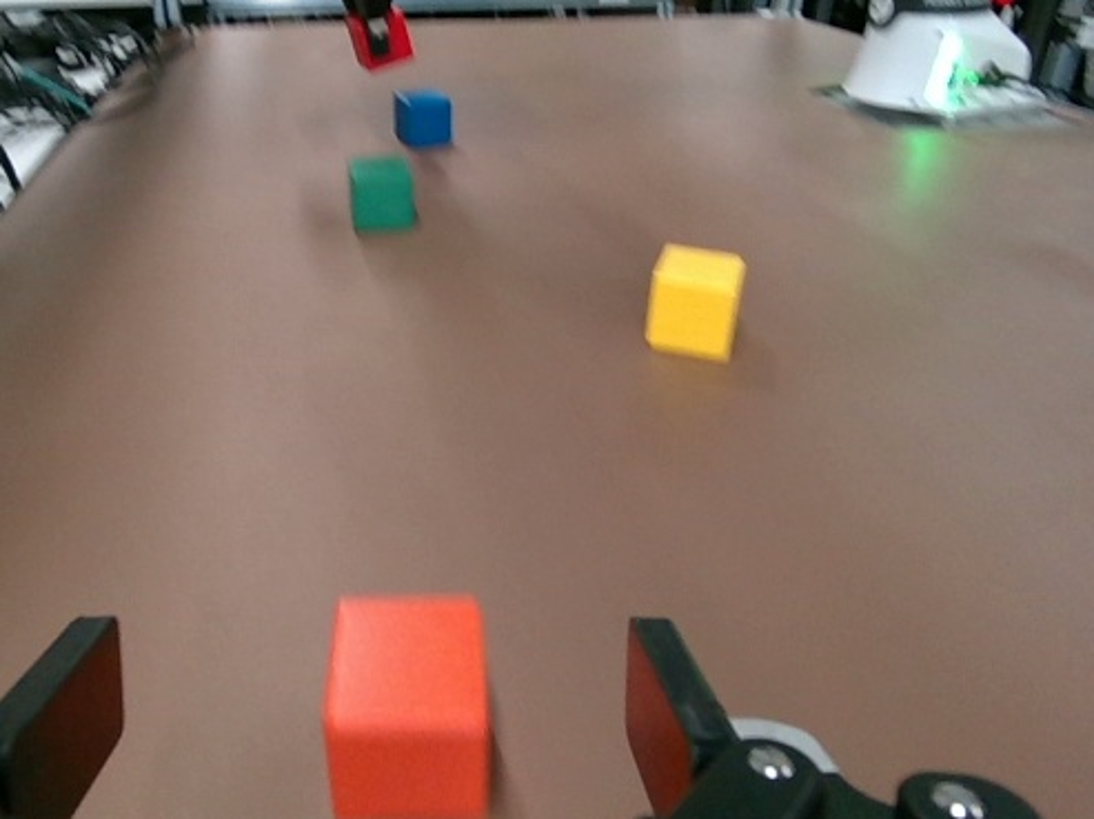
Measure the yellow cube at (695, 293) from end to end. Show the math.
True size ≈ 6.8 cm
Edge pixels: (686, 353), (703, 250)
Apparent size = √((703 − 686)² + (353 − 250)²) = 104 px
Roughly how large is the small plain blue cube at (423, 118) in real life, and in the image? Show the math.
True size ≈ 5.8 cm
Edge pixels: (423, 92), (423, 147)
Apparent size = 147 − 92 = 55 px
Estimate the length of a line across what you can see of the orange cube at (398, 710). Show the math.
True size ≈ 4.9 cm
Edge pixels: (325, 710), (487, 710)
Apparent size = 487 − 325 = 162 px
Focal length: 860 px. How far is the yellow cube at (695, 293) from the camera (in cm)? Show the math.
Depth = focal length × true size / apparent size = 860 × 6.8 / 104 = 56.2 cm
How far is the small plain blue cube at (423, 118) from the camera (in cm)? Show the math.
Depth = focal length × true size / apparent size = 860 × 5.8 / 55 = 90.7 cm
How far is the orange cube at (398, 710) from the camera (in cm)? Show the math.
Depth = focal length × true size / apparent size = 860 × 4.9 / 162 = 26.0 cm
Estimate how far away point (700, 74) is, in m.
1.236
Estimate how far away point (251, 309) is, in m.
0.592
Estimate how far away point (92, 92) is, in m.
1.165
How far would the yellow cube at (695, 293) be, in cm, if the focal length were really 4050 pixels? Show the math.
Depth = focal length × true size / apparent size = 4050 × 6.8 / 104 = 264.8 cm
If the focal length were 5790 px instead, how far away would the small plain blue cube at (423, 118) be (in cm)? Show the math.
Depth = focal length × true size / apparent size = 5790 × 5.8 / 55 = 610.6 cm
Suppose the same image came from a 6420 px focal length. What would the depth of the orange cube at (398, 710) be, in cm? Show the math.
Depth = focal length × true size / apparent size = 6420 × 4.9 / 162 = 194.2 cm
